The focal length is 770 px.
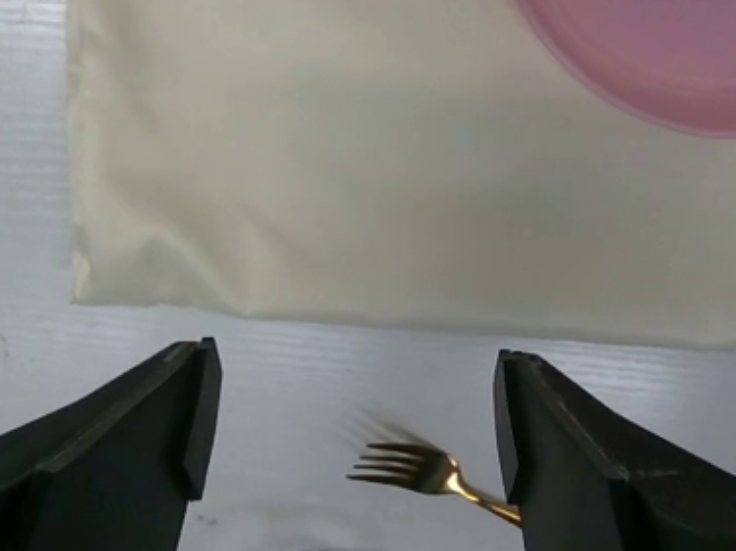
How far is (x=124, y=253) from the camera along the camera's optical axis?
0.300 meters

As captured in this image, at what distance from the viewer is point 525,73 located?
0.291 metres

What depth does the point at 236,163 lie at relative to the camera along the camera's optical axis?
299 millimetres

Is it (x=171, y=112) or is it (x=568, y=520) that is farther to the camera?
(x=171, y=112)

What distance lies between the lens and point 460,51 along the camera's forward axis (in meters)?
0.288

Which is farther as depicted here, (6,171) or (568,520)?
(6,171)

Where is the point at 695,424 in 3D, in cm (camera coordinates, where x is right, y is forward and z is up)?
(14.9, 34.7, -6.8)

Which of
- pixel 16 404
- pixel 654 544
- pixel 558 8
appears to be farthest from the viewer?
pixel 16 404

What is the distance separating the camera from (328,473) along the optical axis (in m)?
0.350

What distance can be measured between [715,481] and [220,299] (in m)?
0.251

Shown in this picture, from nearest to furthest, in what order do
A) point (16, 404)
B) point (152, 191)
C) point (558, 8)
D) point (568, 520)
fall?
point (568, 520), point (558, 8), point (152, 191), point (16, 404)

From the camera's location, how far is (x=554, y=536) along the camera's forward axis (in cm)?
10.9

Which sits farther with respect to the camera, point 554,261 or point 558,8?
point 554,261

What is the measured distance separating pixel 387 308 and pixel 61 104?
5.88 inches

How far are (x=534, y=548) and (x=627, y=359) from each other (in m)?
0.231

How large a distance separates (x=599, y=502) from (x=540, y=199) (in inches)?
9.16

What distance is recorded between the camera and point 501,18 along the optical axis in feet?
0.935

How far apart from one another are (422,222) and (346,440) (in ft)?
0.348

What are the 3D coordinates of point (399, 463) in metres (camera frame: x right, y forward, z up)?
(0.014, 0.349, -0.085)

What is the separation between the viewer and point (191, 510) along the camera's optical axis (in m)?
0.356

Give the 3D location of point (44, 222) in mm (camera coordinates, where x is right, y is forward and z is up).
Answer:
(-129, 308, 21)

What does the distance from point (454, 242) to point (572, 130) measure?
0.207 ft

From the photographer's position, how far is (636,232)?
31.2cm
